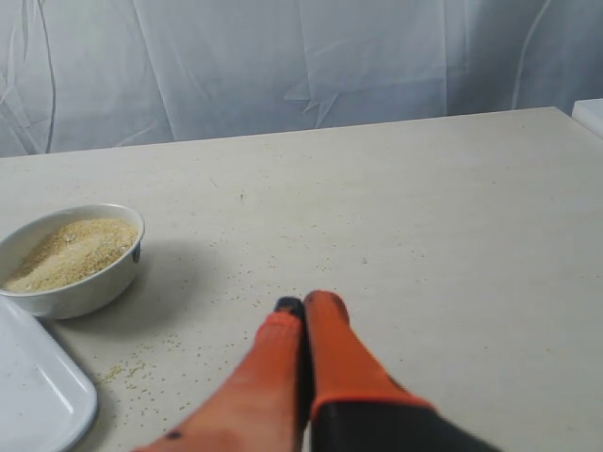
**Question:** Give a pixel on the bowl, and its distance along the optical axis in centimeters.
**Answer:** (78,286), 33.6 cm

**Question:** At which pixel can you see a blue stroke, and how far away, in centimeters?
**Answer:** I can't tell, because I don't see any blue stroke.

